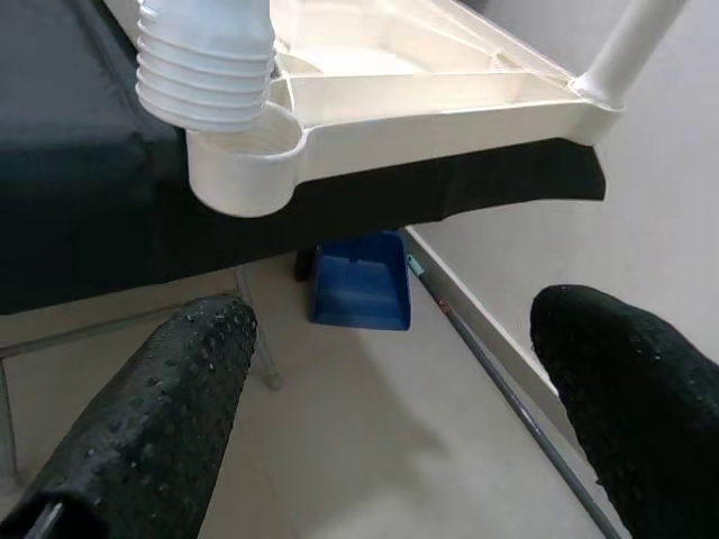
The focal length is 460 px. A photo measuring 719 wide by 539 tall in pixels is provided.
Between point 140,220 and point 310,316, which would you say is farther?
point 310,316

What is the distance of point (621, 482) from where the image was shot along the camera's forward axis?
7.1cm

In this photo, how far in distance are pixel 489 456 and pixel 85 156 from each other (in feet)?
2.93

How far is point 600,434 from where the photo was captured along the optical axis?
0.08 metres

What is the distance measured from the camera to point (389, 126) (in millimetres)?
266

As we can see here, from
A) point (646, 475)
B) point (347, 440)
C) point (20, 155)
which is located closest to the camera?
point (646, 475)

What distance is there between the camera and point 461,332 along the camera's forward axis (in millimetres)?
1086

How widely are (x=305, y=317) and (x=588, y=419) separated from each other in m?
0.93

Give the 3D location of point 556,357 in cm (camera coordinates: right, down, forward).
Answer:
(3.8, 1.8, 9.0)

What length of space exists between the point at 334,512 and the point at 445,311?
522mm

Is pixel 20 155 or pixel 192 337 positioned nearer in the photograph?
pixel 192 337

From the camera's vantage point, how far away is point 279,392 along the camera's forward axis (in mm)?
866

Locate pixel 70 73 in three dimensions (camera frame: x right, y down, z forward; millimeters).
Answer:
(-151, -100, 232)

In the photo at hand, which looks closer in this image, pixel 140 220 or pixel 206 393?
pixel 206 393

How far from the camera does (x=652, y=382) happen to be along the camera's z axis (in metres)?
0.07

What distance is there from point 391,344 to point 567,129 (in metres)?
0.70

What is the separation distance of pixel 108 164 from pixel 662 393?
0.23 meters

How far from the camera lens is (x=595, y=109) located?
36.9cm

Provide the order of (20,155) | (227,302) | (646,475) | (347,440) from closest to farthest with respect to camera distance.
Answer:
(646,475) → (227,302) → (20,155) → (347,440)

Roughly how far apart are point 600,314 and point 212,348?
0.222 ft

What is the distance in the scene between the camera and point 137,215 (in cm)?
22.6

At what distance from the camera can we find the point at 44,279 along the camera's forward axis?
0.725ft

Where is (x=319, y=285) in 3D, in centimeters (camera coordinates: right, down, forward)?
(-10.0, 3.8, 101.6)
